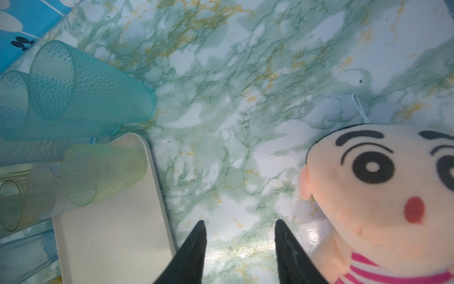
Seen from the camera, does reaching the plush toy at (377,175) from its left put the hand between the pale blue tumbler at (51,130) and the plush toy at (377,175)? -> yes
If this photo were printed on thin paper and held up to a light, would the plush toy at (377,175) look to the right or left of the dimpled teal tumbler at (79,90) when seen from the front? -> right
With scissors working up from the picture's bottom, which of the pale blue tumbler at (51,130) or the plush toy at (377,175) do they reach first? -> the plush toy
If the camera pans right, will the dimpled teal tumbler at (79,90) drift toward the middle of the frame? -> no
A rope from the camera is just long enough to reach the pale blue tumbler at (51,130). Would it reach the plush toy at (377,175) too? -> yes
